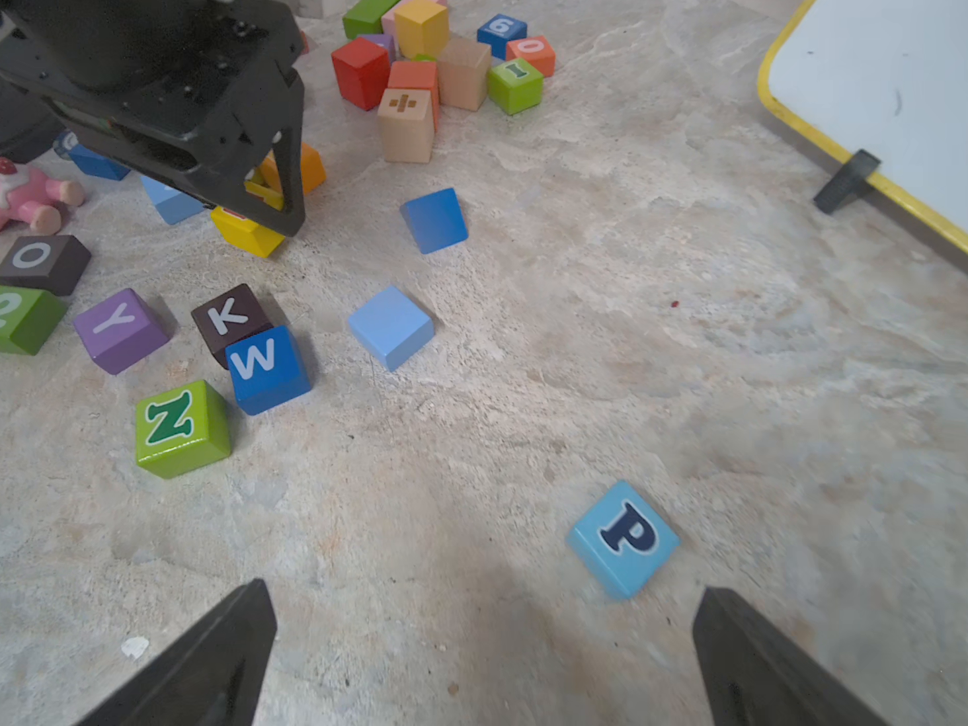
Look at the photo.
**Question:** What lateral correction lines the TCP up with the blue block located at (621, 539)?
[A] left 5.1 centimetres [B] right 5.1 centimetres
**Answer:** B

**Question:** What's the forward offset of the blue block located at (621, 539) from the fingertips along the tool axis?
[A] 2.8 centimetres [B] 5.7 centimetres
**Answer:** B

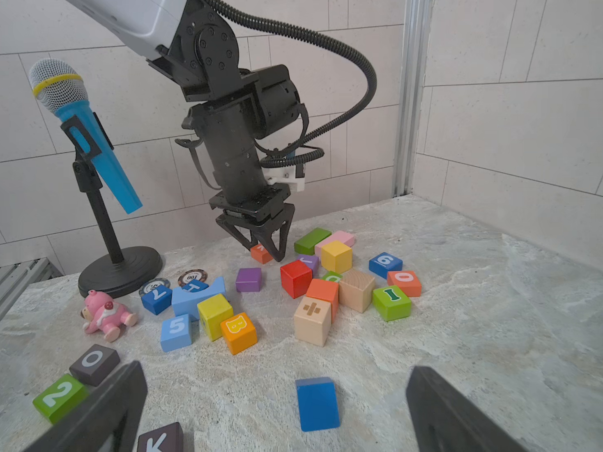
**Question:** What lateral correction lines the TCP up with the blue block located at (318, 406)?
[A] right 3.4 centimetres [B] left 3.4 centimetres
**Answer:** A

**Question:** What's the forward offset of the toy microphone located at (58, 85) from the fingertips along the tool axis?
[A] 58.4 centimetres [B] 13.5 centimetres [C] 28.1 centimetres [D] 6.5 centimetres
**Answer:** C

